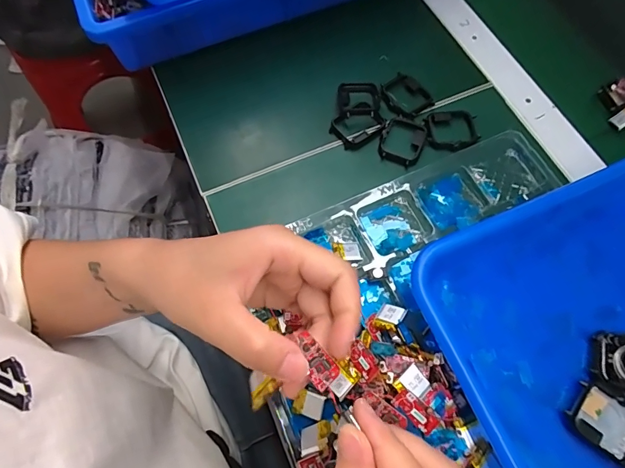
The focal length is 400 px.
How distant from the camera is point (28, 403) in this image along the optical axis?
0.637 ft

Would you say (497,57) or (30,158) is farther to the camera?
(30,158)

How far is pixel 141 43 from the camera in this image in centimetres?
36.2

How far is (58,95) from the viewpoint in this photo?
0.98 meters

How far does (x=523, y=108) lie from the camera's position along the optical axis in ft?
1.23

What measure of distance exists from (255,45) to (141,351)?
0.33 metres

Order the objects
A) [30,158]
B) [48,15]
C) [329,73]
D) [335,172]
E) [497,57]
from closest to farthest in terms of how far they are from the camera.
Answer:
1. [335,172]
2. [497,57]
3. [329,73]
4. [30,158]
5. [48,15]

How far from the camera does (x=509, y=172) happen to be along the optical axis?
0.34m

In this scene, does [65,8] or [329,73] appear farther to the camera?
[65,8]

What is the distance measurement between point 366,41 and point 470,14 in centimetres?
10.8

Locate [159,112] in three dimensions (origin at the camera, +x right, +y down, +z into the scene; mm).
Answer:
(-512, -406, 1330)

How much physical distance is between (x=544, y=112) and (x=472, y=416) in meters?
0.28

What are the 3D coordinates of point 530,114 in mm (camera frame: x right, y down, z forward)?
(204, -111, 372)

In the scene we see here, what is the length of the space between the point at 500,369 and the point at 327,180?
200 millimetres

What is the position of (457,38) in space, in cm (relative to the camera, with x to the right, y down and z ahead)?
(15.0, -20.2, 41.2)

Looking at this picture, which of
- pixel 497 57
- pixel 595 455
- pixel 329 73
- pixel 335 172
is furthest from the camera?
pixel 329 73

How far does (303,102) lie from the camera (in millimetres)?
464

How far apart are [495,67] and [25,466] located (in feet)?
1.52

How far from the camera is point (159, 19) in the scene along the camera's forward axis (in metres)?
0.34

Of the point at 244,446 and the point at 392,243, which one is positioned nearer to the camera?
the point at 392,243

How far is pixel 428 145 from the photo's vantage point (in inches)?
13.89

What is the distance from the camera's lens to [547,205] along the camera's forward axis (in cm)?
27.8

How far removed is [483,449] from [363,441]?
125mm
